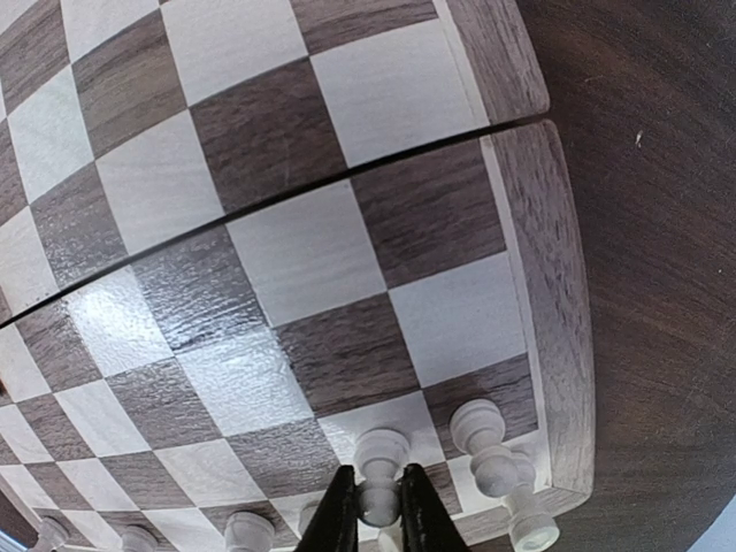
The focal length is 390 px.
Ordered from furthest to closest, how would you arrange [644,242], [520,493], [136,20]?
[644,242] → [520,493] → [136,20]

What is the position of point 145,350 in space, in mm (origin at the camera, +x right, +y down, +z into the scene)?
(-64, 22, 96)

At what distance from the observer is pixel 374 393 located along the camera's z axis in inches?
4.00

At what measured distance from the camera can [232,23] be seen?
2.91 inches

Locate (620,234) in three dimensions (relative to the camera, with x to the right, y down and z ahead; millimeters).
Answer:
(86, -13, 117)

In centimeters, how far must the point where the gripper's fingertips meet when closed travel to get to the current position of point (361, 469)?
0.6

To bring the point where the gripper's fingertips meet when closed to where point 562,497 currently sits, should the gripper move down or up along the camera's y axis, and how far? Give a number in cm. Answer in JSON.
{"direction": "down", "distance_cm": 3.1}

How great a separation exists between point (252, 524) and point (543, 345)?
112mm

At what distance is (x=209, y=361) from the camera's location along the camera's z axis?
97mm

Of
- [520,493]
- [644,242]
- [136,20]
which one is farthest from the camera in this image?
[644,242]

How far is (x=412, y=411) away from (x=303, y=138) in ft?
0.250

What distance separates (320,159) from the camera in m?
0.084

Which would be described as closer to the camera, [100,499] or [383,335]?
[383,335]

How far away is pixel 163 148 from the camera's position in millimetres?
81

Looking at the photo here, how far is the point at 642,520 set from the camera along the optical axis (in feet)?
0.554

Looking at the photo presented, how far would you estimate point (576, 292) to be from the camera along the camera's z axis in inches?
3.74

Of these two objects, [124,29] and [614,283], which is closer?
[124,29]

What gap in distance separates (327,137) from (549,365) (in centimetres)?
8.4

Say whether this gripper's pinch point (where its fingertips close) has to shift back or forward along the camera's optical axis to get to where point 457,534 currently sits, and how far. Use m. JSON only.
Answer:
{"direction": "back", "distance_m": 0.032}

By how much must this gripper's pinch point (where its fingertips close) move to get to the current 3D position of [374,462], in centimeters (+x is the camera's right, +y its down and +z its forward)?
(-0.1, -0.5, 0.1)

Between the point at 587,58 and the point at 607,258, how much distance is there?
0.068m

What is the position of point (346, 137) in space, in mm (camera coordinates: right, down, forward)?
(-6, -30, 83)

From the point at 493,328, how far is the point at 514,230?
2.6 cm

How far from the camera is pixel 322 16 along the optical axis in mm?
74

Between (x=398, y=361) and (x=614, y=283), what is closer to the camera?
(x=398, y=361)

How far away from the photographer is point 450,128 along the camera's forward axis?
83 millimetres

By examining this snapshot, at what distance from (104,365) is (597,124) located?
0.568 feet
